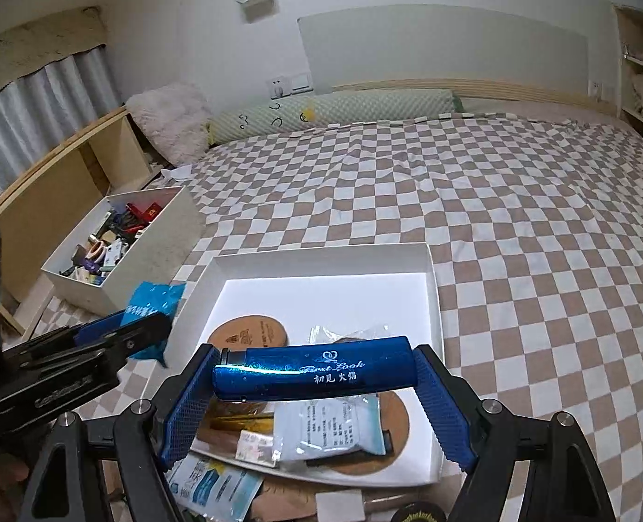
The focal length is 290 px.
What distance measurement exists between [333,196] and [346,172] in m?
0.104

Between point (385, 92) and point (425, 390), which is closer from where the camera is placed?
point (425, 390)

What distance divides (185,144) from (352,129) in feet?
1.822

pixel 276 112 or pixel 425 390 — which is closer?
pixel 425 390

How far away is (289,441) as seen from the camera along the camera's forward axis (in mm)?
211

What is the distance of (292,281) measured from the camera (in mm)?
409

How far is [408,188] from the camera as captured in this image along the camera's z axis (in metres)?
0.511

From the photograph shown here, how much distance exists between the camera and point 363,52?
0.801 meters

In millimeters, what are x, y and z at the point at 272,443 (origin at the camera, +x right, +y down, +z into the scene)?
(-45, 168, 223)

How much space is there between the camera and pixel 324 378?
0.100 meters

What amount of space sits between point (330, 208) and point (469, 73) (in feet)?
2.722

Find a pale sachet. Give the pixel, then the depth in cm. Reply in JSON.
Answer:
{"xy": [332, 427], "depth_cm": 21.9}

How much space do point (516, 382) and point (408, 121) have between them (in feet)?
2.520

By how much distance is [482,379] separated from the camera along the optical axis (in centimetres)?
24.3

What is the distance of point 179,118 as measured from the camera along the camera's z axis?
2.641 ft

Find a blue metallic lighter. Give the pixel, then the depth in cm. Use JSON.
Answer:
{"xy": [309, 373], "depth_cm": 10.0}

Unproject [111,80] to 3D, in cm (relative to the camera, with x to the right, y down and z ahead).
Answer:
(-96.8, -86.1, 86.1)

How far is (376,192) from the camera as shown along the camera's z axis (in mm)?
522

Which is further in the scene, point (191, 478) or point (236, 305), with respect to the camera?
point (236, 305)
